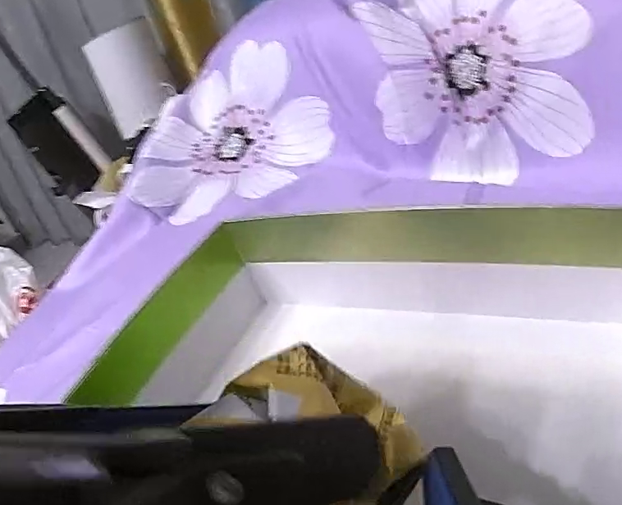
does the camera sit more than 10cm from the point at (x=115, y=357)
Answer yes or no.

Yes.

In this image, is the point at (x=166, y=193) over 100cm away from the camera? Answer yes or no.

No.

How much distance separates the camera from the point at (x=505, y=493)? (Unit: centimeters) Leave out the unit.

17.9

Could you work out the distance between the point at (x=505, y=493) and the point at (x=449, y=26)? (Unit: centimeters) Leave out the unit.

38.5

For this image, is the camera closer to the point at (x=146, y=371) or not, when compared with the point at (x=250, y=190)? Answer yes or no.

Yes.

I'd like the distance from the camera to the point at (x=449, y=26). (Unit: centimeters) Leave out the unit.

41.1

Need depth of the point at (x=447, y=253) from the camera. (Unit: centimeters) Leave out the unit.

25.7

